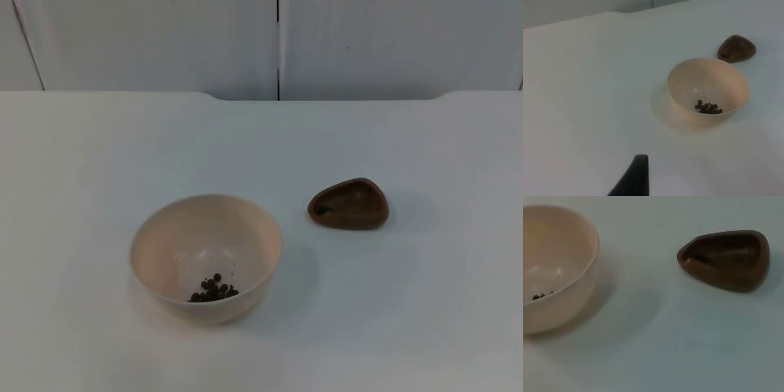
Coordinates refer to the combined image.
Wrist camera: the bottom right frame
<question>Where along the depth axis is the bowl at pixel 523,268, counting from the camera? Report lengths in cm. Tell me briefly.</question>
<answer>Around 58.9 cm.</answer>
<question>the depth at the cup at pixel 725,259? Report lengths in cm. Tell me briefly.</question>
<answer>I'd say 57.6 cm.</answer>
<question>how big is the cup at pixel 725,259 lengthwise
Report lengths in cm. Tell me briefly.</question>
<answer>Looks like 9.5 cm.</answer>
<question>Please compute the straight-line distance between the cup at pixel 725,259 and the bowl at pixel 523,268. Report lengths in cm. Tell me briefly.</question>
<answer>I get 21.2 cm.</answer>
